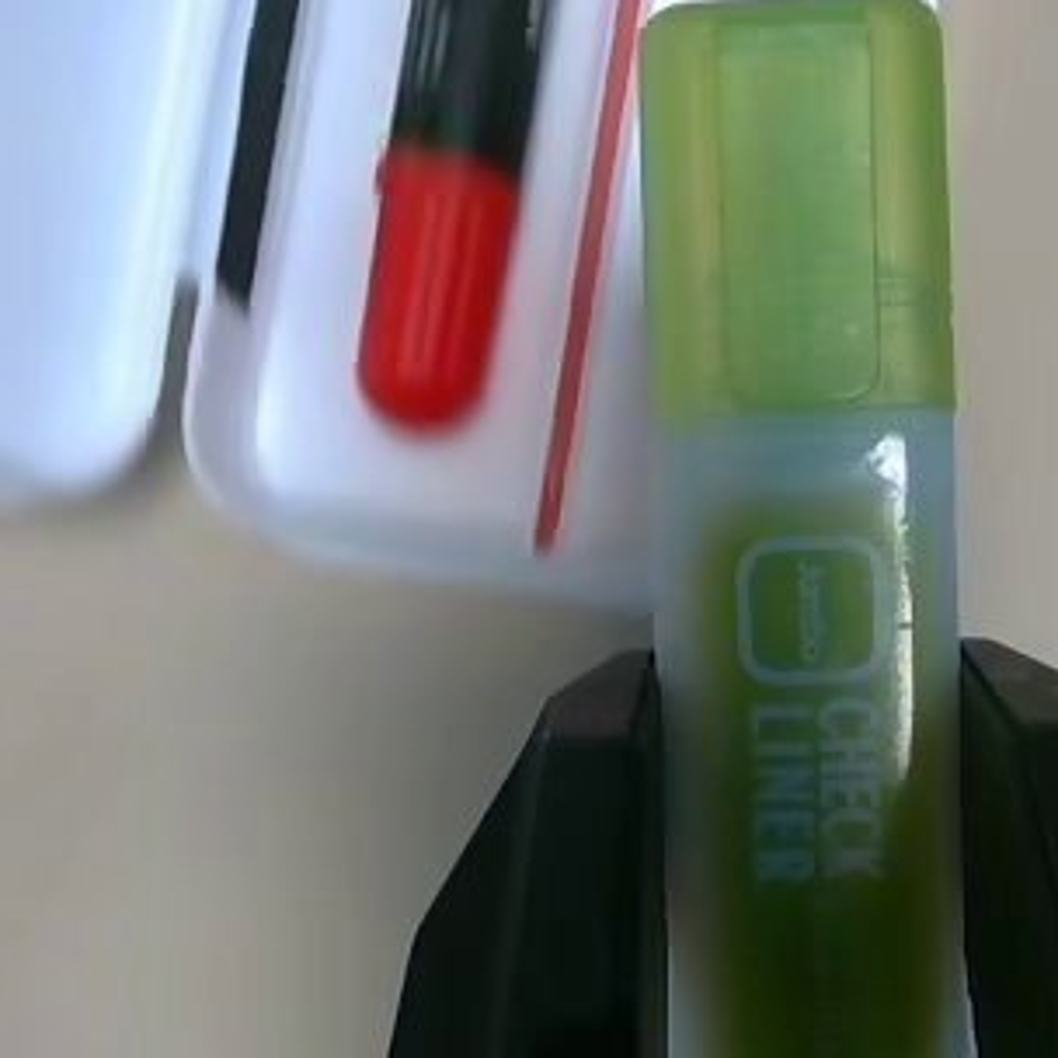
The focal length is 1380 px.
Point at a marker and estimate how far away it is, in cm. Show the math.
Location: (450, 172)
Edges: (398, 102), (532, 123)
Size in the image = sqrt((532 - 398)^2 + (123 - 102)^2) = 136 px
Real size: about 1.7 cm
Distance from the camera = focal length * real size / size in the image = 1380 * 1.7 / 136 = 17.2 cm
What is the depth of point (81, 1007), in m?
0.189
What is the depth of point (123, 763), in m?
0.190
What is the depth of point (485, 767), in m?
0.184
